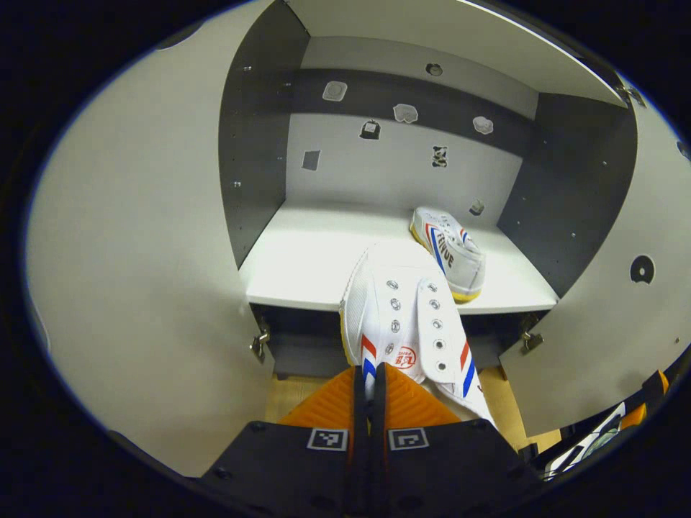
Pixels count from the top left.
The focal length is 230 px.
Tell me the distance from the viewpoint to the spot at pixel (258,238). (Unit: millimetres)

about 338 mm

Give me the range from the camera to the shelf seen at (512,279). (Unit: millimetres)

about 319 mm

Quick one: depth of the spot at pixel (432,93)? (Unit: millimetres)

about 301 mm

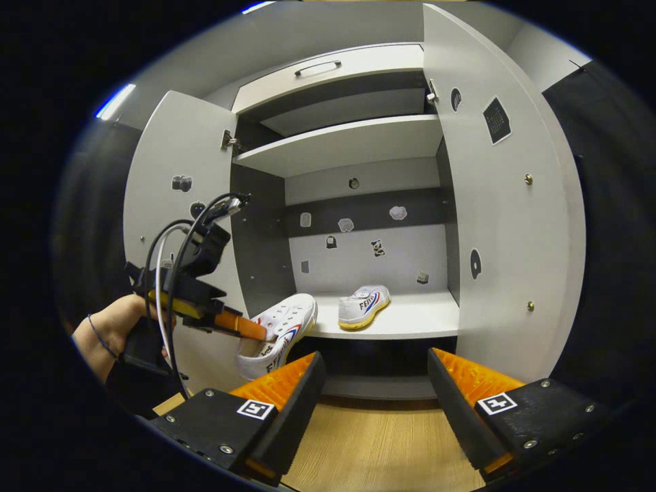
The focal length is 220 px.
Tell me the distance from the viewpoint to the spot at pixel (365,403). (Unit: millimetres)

about 328 mm

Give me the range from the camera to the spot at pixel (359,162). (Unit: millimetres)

about 427 mm

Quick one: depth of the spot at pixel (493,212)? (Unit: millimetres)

about 113 mm

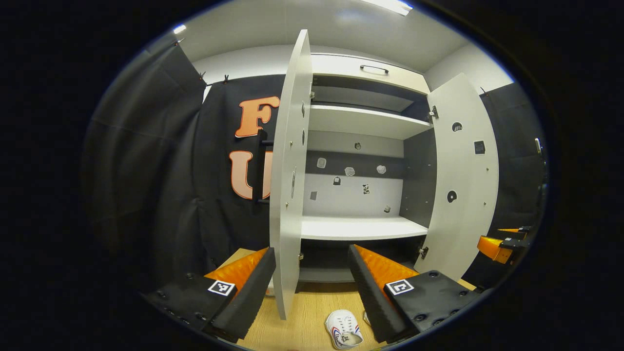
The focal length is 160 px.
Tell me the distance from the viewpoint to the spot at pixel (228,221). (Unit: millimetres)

about 889 mm

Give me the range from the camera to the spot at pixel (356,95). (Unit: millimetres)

about 667 mm

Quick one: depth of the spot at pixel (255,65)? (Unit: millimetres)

about 979 mm

